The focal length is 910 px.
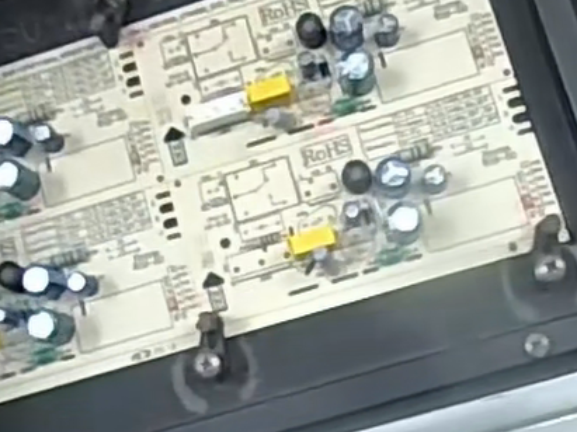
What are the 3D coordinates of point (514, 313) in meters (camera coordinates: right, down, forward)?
(0.065, 0.028, 0.265)

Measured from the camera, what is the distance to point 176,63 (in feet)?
0.956

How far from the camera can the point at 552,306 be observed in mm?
265

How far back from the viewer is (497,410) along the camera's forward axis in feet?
0.839

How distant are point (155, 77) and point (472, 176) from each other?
103 millimetres

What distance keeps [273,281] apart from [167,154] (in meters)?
0.052

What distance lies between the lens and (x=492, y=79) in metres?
0.279

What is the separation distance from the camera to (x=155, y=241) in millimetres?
280

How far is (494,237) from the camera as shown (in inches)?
10.64

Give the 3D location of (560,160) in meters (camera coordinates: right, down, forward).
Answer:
(0.080, -0.016, 0.273)

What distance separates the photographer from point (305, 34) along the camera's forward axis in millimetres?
278

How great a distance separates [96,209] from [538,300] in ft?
0.446

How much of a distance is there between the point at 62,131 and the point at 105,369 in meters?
0.077

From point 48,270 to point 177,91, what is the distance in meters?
0.069

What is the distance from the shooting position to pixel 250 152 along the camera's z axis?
0.283 meters

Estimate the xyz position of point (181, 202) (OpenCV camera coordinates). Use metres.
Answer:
(-0.033, -0.004, 0.282)

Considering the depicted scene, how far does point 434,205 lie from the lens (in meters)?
0.274

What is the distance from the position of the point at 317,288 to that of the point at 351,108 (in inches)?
2.20
